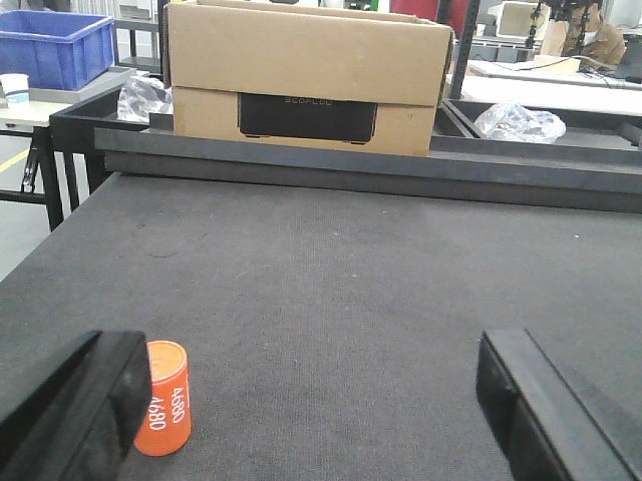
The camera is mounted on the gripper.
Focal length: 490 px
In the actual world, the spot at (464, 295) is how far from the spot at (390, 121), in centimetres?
37 centimetres
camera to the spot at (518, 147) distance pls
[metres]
1.15 metres
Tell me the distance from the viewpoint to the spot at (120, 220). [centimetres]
75 centimetres
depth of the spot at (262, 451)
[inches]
16 inches
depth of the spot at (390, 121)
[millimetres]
893 millimetres
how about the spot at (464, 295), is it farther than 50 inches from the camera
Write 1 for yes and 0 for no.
0
